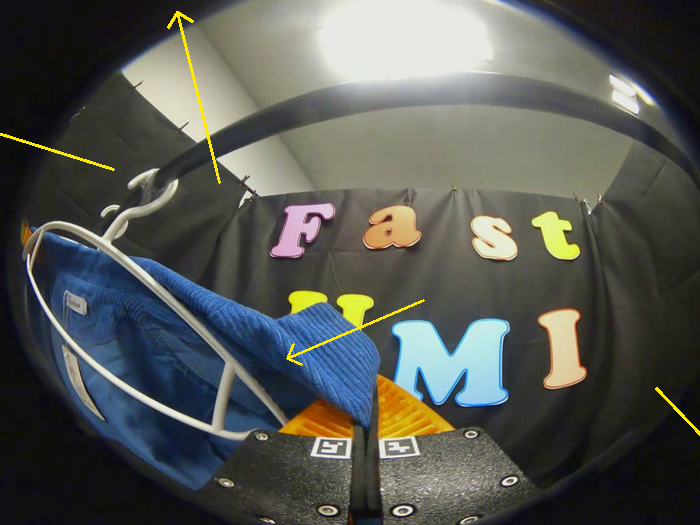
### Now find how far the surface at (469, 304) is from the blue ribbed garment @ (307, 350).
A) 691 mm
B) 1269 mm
A) 691 mm

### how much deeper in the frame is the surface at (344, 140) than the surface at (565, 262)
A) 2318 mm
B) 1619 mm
B) 1619 mm

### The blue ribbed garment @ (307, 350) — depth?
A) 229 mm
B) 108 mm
B) 108 mm

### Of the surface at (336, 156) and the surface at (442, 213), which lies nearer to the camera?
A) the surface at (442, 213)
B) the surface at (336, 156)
A) the surface at (442, 213)

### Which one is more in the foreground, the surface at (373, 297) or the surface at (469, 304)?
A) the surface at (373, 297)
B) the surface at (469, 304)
B) the surface at (469, 304)

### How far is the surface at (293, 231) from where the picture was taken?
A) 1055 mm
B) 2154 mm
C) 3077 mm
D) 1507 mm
A) 1055 mm

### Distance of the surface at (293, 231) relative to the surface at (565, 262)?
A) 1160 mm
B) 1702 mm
A) 1160 mm

